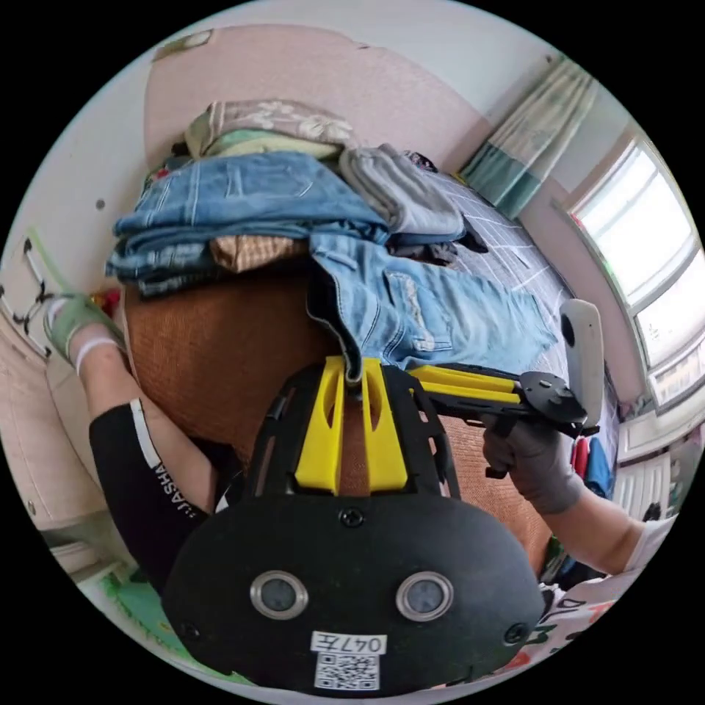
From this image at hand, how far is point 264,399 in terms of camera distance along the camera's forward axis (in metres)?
0.35

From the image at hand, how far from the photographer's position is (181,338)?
1.064ft

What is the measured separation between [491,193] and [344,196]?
246.7 cm

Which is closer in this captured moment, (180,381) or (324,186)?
(180,381)

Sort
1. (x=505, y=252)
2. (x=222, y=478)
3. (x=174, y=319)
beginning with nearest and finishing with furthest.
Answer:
(x=222, y=478)
(x=174, y=319)
(x=505, y=252)

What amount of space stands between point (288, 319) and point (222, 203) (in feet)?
0.94

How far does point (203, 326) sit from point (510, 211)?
300.8 centimetres

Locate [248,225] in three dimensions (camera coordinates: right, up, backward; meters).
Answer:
(-0.209, 0.258, -0.319)

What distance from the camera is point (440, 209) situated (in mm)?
554

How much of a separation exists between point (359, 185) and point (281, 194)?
0.29m

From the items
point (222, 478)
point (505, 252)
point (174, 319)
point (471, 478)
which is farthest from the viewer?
point (505, 252)

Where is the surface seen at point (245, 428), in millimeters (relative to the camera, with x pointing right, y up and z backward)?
(-195, -122, -322)

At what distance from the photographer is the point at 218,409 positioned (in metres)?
0.32

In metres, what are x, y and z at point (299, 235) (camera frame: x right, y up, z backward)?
(-0.121, 0.262, -0.383)

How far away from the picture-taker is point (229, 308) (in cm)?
37.6

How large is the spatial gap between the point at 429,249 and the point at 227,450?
0.79 m

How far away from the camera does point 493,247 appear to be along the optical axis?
102.8cm

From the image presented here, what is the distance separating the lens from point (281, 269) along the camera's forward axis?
0.43 metres

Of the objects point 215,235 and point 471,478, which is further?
point 471,478

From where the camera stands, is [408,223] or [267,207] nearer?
[267,207]

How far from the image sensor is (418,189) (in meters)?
0.55

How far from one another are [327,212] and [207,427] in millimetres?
506

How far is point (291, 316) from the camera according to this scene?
41.4 centimetres
